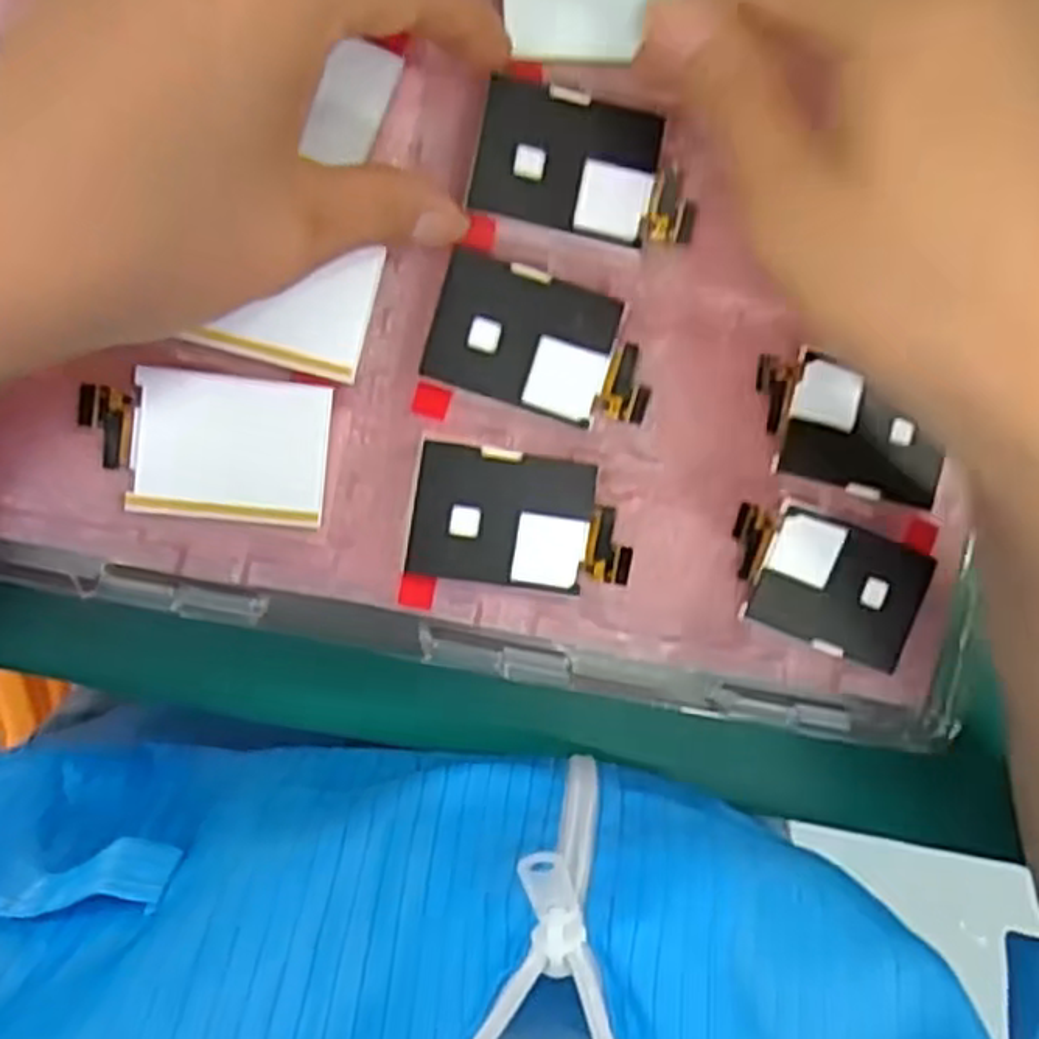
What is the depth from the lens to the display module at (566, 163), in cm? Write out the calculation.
Edge pixels: (475, 156), (695, 208)
True size parallel to the image plane: about 5.7 cm
Size in pixels = sqrt((695 - 475)^2 + (208 - 156)^2) = 226 px
Focal length: about 990 px
Distance from the camera = focal length * true size / size in pixels = 990 * 5.7 / 226 = 25.0 cm
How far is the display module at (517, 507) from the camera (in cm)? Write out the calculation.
Edge pixels: (411, 515), (631, 548)
True size parallel to the image plane: about 5.7 cm
Size in pixels = sqrt((631 - 411)^2 + (548 - 515)^2) = 222 px
Distance from the camera = focal length * true size / size in pixels = 990 * 5.7 / 222 = 25.4 cm
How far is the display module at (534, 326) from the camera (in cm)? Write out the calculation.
Edge pixels: (434, 312), (610, 368)
True size parallel to the image plane: about 4.7 cm
Size in pixels = sqrt((610 - 434)^2 + (368 - 312)^2) = 185 px
Distance from the camera = focal length * true size / size in pixels = 990 * 4.7 / 185 = 25.2 cm
